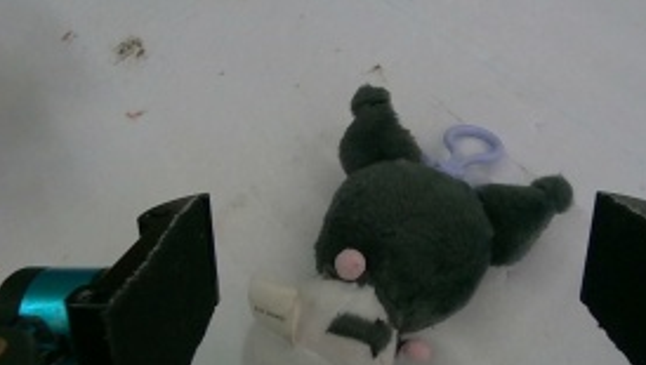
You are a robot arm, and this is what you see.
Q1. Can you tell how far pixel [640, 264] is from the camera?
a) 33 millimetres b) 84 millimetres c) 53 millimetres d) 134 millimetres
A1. b

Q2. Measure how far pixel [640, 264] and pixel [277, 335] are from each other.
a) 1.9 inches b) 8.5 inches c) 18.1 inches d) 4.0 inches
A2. d

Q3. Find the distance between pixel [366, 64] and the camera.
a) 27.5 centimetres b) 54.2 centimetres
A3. a

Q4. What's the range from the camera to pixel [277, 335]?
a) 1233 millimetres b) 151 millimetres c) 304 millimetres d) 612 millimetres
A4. b

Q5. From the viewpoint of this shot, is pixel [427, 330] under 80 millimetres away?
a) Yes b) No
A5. b

